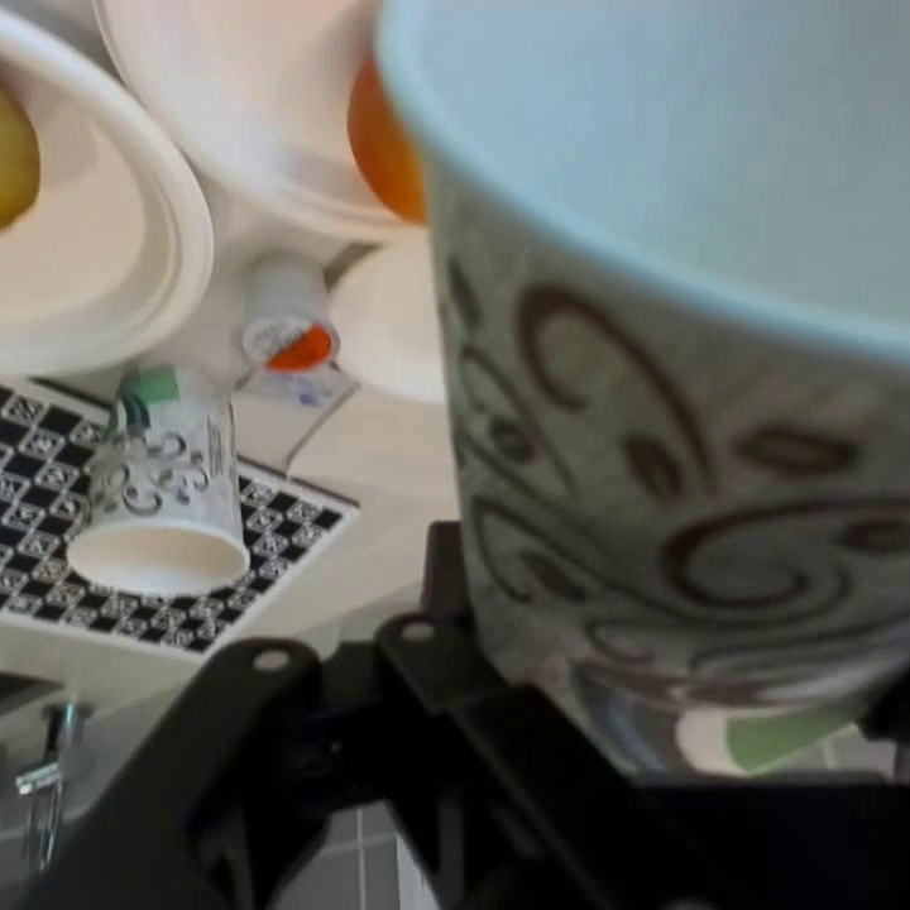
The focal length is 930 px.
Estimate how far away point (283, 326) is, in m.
0.46
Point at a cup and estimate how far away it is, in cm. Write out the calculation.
Pixel: (157, 545)
Opposite edges: (158, 365), (158, 594)
Size in pixels = 594 - 365 = 229 px
Physical size ≈ 13.1 cm
Depth = focal length × physical size / size in pixels = 930 × 13.1 / 229 = 53.2 cm
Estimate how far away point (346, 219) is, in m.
0.41
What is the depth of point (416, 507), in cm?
69.6
